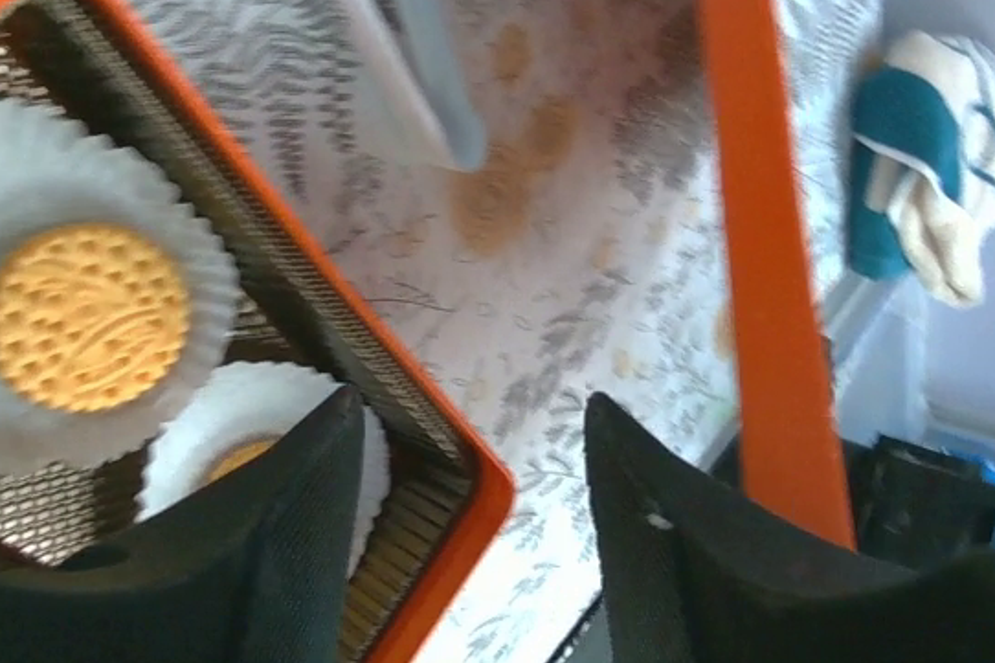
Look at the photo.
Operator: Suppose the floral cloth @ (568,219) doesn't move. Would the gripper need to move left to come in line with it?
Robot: No.
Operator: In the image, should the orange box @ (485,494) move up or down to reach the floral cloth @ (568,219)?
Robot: Up.
